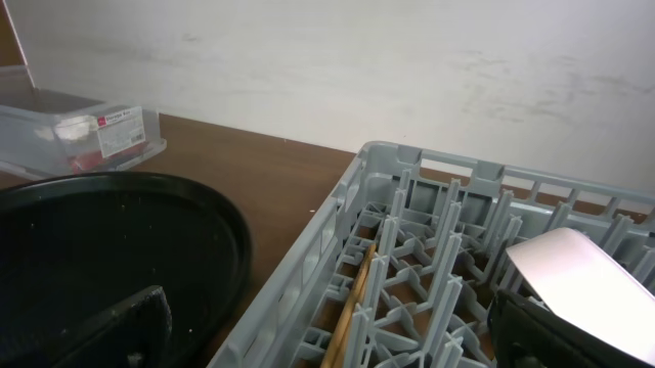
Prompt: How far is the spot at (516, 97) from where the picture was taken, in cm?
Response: about 52.1 centimeters

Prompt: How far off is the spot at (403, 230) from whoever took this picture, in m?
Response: about 0.413 meters

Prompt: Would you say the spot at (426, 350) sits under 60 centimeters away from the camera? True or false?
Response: true

